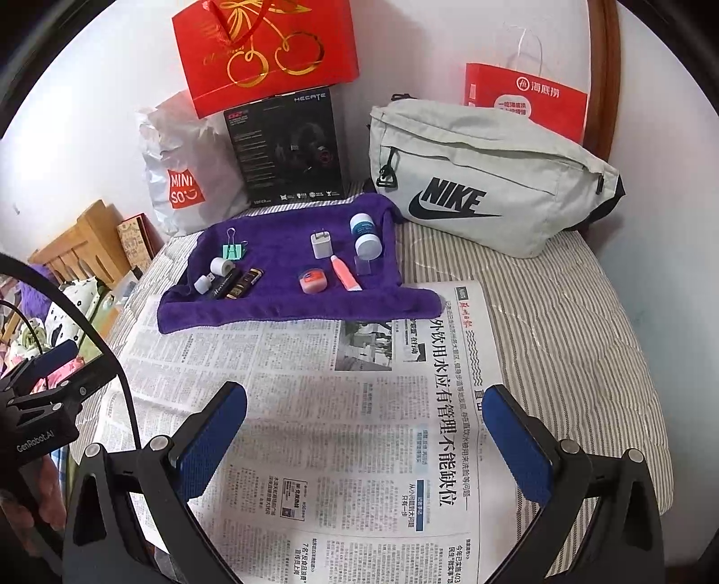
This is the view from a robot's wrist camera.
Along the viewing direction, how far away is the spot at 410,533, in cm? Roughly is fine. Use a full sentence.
Looking through the camera, the spot at 410,533 is about 17 cm away.
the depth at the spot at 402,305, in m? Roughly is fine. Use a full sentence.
From the lens, the spot at 402,305 is about 0.31 m away.
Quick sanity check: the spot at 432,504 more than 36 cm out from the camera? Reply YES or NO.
NO.
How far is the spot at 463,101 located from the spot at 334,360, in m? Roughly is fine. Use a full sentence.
The distance of the spot at 463,101 from the spot at 334,360 is about 0.53 m.
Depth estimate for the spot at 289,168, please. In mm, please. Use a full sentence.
In camera coordinates, the spot at 289,168 has a depth of 475 mm.
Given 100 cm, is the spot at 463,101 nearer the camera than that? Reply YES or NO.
YES.
